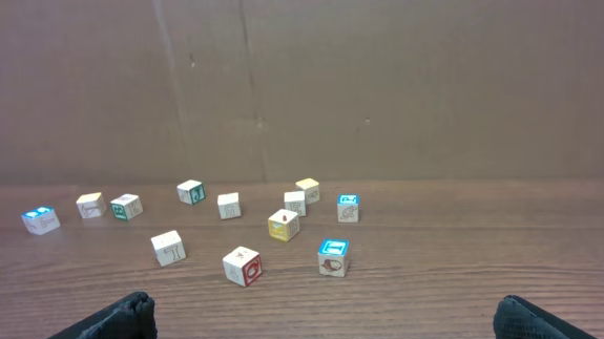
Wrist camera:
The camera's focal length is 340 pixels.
1. Taking the bee cube seen at (332, 253) as the fixed target, in which direction, right or left, must the green-faced cube seen at (127, 206) travel within the frame?
A: right
B: left
A
2. left or right: which way does the green-faced cube seen at (127, 206) go to reach the wooden cube seen at (242, 262)?
A: right
B: left
A
3. Is the wooden cube seen at (242, 262) less than 3 centimeters in width?
A: No
B: Yes
A
4. Does the green-faced cube seen at (127, 206) need to move down or up in the image so that it reaches the wooden cube seen at (242, 262)?
A: up
B: down
B
5. Given a maximum jaw aperture of 1.4 centimeters, is the bee cube seen at (332, 253) narrow enough to be grasped between the jaws?
A: Yes
B: No
B
